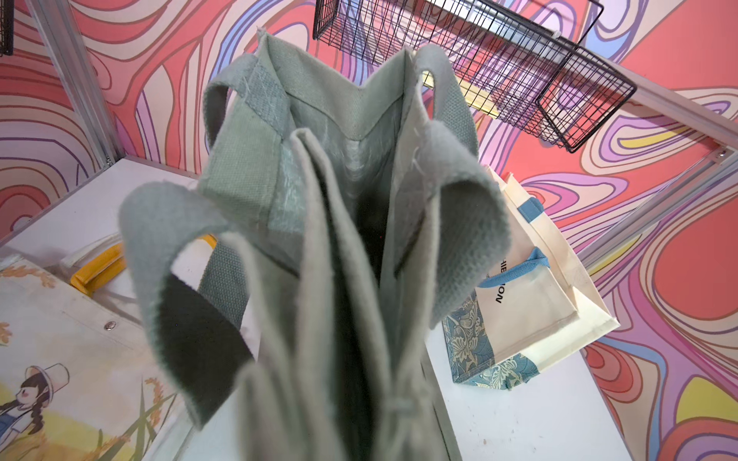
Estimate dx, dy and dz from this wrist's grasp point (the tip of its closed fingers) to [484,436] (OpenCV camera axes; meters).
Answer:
(0.188, 0.275, 0.329)

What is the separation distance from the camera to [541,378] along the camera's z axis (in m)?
0.53

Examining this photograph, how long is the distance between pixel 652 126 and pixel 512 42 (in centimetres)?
36.1

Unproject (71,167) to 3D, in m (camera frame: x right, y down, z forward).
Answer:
(-0.594, -0.109, 0.510)

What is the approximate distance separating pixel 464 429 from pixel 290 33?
688 millimetres

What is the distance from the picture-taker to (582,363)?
1.958ft

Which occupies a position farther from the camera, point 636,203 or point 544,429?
point 636,203

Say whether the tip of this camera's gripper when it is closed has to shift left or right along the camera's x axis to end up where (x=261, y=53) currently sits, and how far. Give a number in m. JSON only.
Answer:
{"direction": "left", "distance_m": 0.055}

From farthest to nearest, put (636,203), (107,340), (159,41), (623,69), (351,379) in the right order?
(636,203) > (159,41) > (623,69) > (107,340) > (351,379)

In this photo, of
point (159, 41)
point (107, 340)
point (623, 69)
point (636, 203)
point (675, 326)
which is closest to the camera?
point (107, 340)

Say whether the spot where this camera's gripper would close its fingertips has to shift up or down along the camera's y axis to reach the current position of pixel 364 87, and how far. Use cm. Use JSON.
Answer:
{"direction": "up", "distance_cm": 12.4}

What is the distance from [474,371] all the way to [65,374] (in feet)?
1.87

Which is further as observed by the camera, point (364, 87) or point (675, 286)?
point (675, 286)

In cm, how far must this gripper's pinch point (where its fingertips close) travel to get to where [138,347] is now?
41.0

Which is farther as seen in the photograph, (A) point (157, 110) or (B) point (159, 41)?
(A) point (157, 110)

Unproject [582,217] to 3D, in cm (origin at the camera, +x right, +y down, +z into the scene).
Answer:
(54.1, -2.2, 65.5)

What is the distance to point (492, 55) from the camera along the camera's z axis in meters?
0.45

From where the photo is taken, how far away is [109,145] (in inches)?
21.72

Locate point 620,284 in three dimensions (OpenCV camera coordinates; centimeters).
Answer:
(62.3, 13.6, 64.1)

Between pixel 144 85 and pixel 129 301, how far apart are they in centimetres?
38.2

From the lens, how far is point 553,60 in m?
0.41

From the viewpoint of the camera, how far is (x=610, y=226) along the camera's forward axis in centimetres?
66.4

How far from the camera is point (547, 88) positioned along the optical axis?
0.44m

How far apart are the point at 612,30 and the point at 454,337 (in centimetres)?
56.5

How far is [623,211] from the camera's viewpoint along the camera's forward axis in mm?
630

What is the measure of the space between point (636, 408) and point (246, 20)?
104.3 cm

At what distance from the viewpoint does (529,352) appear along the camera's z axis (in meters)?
0.42
